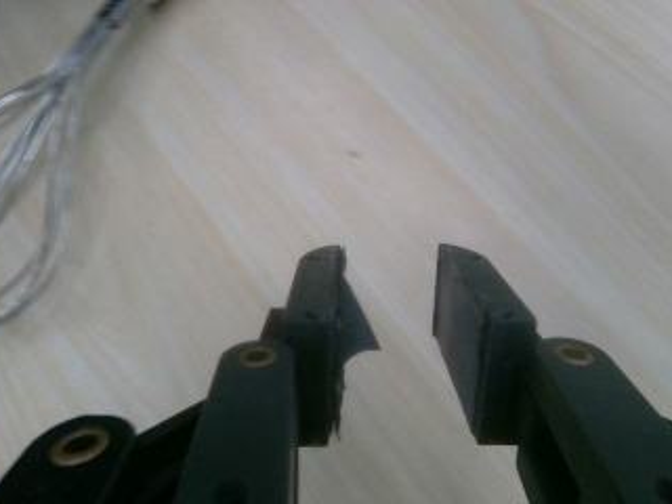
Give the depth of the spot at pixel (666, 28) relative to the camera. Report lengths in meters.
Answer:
0.167 m
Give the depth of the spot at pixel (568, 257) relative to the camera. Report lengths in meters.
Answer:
0.152 m
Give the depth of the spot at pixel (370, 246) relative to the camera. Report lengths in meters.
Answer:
0.162 m
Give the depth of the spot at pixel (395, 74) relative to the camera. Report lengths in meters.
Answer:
0.177 m
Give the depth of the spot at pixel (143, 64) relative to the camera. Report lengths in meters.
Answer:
0.194 m
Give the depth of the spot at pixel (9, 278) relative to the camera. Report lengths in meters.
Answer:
0.178 m
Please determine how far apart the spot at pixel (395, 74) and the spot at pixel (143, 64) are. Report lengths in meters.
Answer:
0.106 m
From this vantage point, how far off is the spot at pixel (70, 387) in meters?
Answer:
0.164 m
